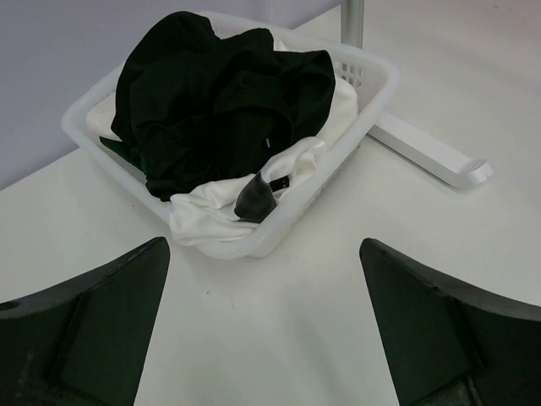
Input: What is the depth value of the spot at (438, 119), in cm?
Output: 40.6
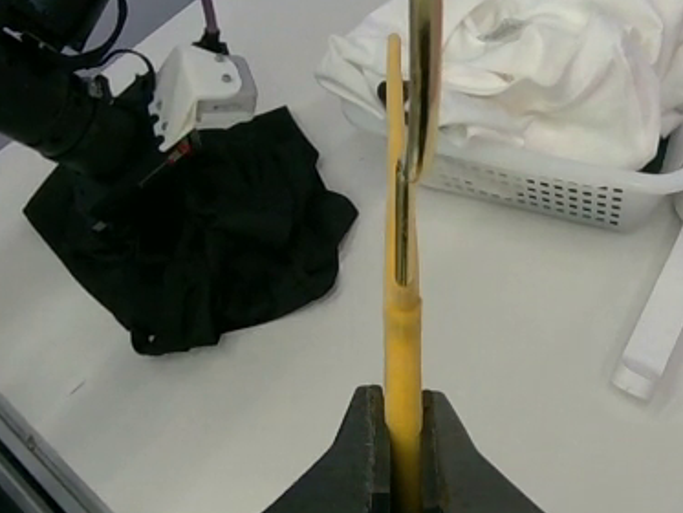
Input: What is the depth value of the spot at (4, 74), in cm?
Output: 43.1
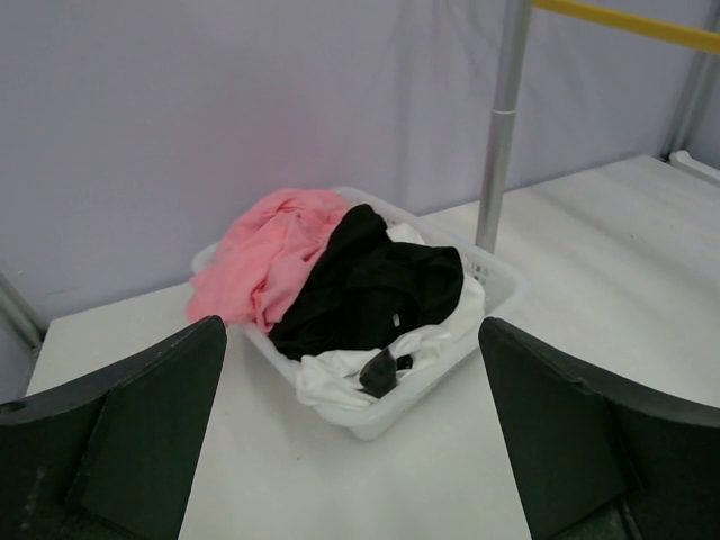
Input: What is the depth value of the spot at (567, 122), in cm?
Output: 76.1
